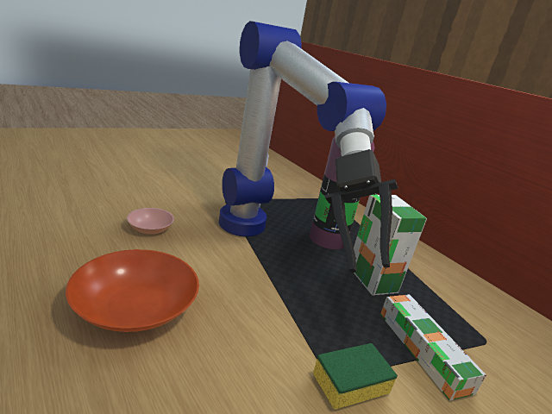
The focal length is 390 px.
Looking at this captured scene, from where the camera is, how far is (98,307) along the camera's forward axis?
574mm

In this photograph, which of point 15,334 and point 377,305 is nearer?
point 15,334

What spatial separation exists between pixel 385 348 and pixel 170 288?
359 millimetres

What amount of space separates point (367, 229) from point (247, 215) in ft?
0.85

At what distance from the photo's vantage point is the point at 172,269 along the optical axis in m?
0.65

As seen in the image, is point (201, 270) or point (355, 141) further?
point (201, 270)

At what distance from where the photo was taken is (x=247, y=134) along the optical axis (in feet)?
2.51

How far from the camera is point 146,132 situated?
54.67 inches

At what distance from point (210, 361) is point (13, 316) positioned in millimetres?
283

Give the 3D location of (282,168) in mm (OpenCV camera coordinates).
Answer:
(22, -129, 1292)

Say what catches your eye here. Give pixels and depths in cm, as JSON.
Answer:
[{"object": "sponge", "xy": [354, 375], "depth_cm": 50.0}, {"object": "bowl", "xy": [150, 220], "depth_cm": 82.7}, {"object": "box", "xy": [432, 348], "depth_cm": 56.5}]

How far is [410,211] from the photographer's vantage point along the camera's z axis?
2.270ft

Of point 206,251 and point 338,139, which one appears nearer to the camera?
point 338,139

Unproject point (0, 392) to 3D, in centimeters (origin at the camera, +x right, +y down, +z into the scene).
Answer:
(-31.3, 21.1, 43.8)

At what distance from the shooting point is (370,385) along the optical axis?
1.635 ft

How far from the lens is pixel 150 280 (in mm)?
646

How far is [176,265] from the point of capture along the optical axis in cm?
65.4

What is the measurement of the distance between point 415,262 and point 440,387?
1.178 feet
